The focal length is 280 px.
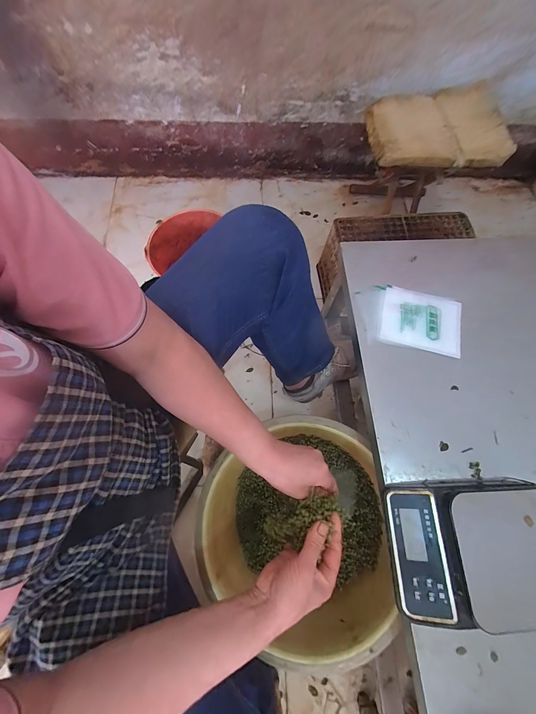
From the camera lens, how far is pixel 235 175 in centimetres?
126.6

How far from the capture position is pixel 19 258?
0.176m

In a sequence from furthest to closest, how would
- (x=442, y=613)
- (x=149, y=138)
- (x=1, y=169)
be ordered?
(x=149, y=138)
(x=442, y=613)
(x=1, y=169)

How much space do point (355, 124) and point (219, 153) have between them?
0.548 metres

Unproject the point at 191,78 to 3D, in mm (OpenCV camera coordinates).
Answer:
(-259, -936, 926)

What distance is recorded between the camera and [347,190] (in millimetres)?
1267

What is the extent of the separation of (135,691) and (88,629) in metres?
0.102

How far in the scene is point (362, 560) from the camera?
0.508m

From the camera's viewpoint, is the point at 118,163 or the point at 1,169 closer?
the point at 1,169

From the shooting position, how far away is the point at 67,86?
3.144 ft

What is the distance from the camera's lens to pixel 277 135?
1.095m

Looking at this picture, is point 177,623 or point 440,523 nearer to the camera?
point 177,623

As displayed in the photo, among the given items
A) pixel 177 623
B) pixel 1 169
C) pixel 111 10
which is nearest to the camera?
pixel 1 169

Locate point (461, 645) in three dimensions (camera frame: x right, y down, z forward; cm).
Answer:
(24.4, 36.4, 34.7)

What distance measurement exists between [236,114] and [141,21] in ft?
1.139

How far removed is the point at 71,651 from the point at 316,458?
0.345m

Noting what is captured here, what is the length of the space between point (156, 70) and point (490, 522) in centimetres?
143.8

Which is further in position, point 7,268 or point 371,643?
point 371,643

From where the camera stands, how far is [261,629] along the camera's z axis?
286mm

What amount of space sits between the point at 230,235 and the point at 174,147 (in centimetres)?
111.6

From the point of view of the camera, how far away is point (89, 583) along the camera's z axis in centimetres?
32.7

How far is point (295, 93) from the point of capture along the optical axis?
1.004m

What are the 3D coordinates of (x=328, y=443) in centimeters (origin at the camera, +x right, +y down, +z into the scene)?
(12.5, 17.9, 56.9)
